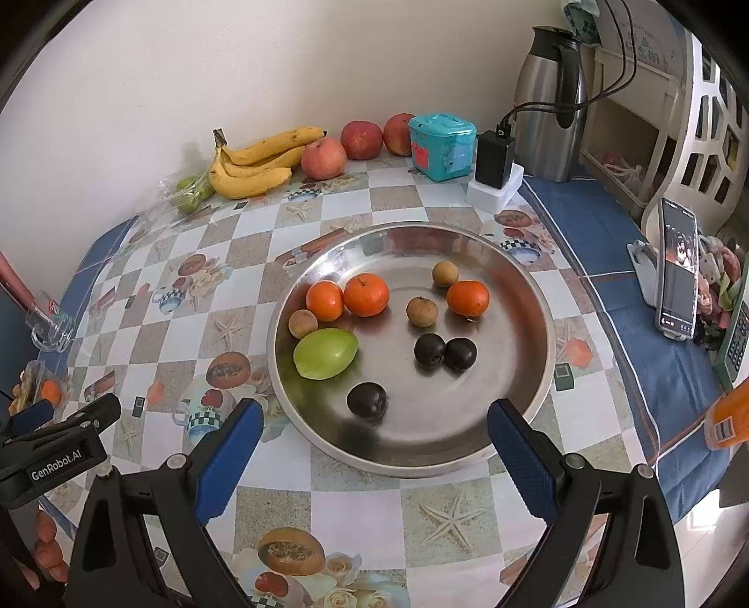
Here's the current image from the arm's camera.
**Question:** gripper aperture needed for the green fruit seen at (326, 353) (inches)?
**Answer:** Roughly 2.1 inches.

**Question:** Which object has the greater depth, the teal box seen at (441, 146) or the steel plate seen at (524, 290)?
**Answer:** The teal box.

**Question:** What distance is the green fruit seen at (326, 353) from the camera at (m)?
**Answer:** Roughly 0.215 meters.

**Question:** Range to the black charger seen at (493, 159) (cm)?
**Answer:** Roughly 27.9 centimeters.

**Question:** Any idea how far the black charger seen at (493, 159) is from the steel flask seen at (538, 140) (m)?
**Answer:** Roughly 0.172 meters.

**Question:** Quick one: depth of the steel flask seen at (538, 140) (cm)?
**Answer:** Roughly 33.9 centimeters.

